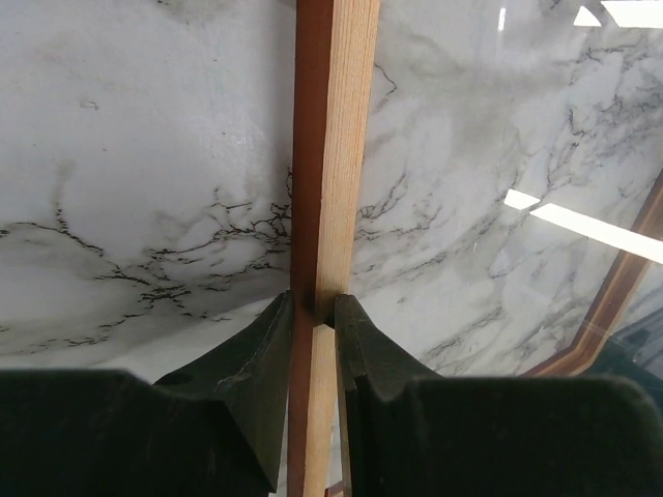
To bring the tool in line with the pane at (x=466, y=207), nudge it right.
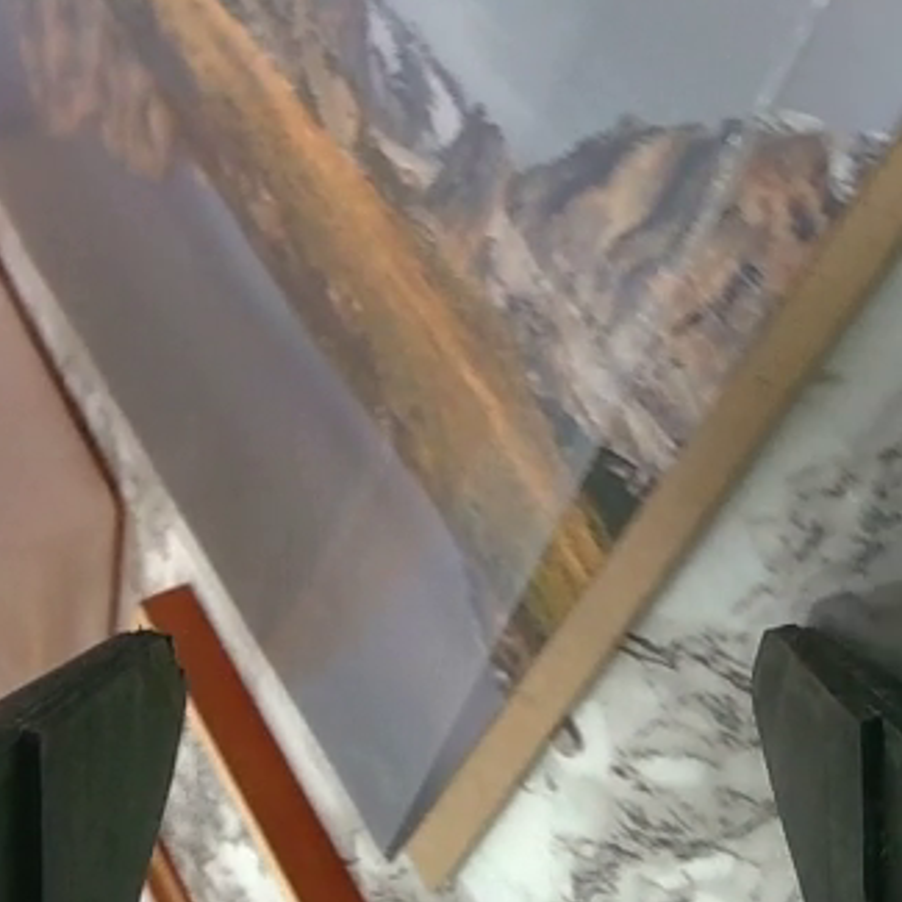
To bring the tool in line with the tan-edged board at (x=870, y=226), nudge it right.
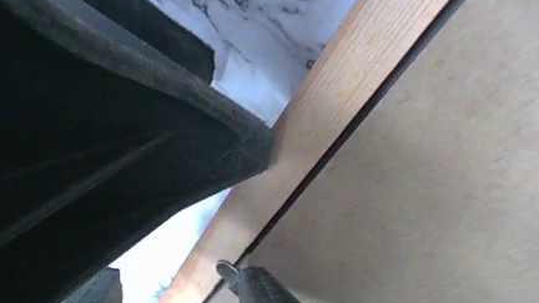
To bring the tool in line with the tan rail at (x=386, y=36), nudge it right.
